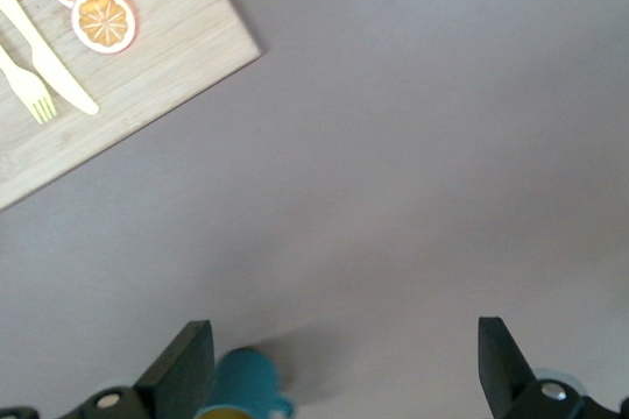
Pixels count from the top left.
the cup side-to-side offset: 111 mm to the left.
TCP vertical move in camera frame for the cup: Down.
